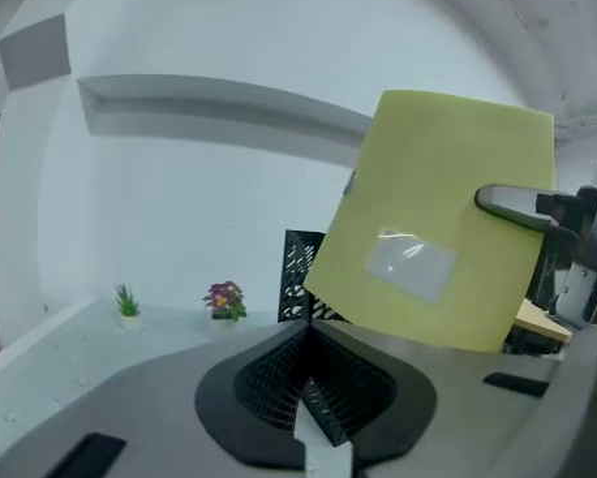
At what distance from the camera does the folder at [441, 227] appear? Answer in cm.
Around 17 cm.
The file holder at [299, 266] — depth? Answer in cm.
Its depth is about 37 cm.
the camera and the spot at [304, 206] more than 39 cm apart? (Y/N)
Y
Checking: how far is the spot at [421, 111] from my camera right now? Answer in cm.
About 19 cm from the camera.
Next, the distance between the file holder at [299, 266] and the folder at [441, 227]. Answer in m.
~0.26 m
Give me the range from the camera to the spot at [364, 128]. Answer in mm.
Depth: 697 mm.
